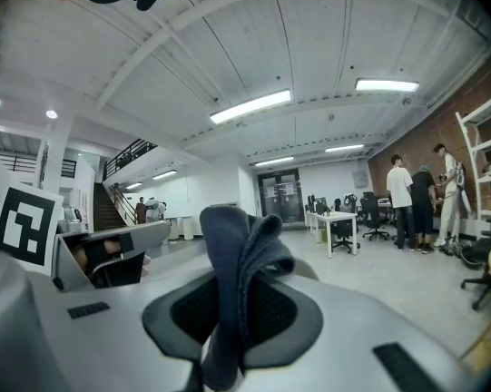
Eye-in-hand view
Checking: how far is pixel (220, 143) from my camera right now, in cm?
347.2cm.
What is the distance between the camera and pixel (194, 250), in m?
3.179m.
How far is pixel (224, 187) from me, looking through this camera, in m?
4.022m.
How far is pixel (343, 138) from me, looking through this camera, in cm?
362.1cm.
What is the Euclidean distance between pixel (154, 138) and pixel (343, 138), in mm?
5098mm.
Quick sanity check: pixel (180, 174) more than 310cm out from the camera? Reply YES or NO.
YES.
